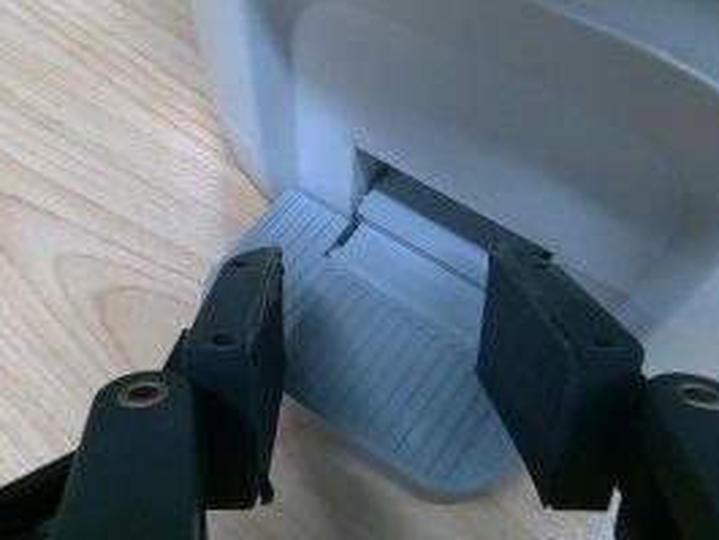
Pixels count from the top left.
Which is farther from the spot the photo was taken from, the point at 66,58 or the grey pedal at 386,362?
the point at 66,58
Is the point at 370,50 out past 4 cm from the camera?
yes
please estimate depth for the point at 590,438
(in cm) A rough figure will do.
7 cm
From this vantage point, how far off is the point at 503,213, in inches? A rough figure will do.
3 in
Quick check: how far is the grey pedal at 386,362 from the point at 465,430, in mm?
19 mm
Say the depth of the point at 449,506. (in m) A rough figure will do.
0.11 m
